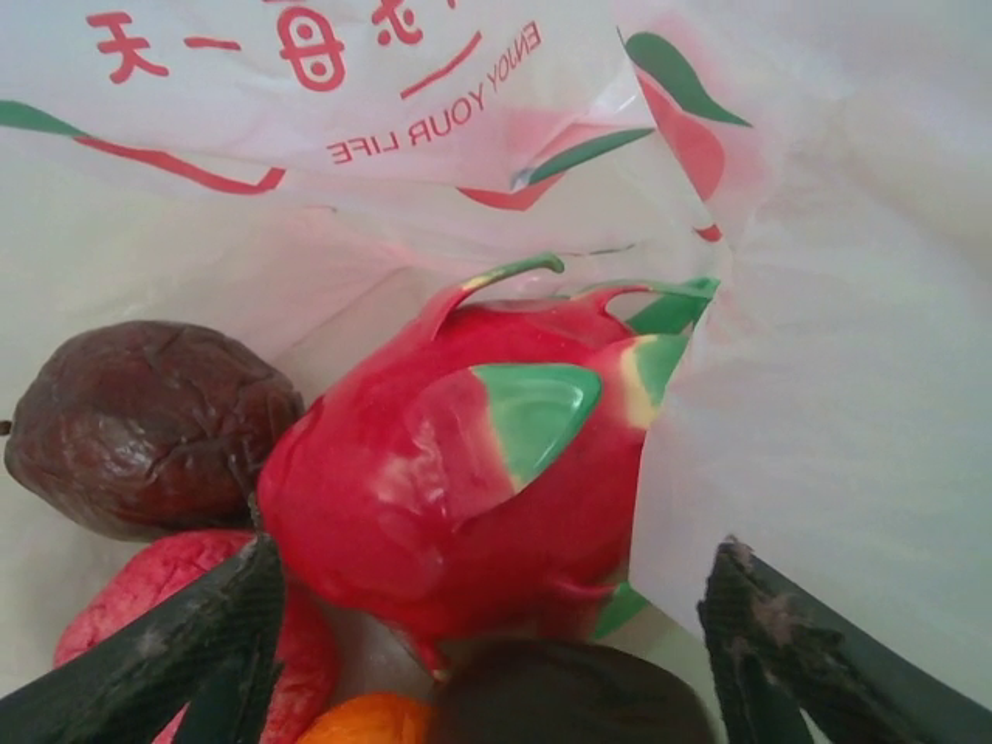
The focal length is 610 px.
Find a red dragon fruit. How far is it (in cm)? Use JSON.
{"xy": [445, 496], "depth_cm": 13.0}
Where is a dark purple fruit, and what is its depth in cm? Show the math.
Pixel: (149, 422)
Opposite edges: (99, 532), (199, 327)
Span in the image = √((199 - 99)² + (532 - 327)²) = 228 px
Physical span ≈ 6.8 cm
Distance from the camera = focal length × physical span / span in the image = 610 × 6.8 / 228 = 18.2 cm
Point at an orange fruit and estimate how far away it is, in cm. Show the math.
Pixel: (383, 716)
Opposite edges: (318, 718), (428, 718)
Span in the image = 428 - 318 = 110 px
Physical span ≈ 2.8 cm
Distance from the camera = focal length × physical span / span in the image = 610 × 2.8 / 110 = 15.5 cm
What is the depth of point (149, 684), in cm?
6.3
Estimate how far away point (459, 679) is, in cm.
15.4
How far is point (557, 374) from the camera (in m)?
0.131
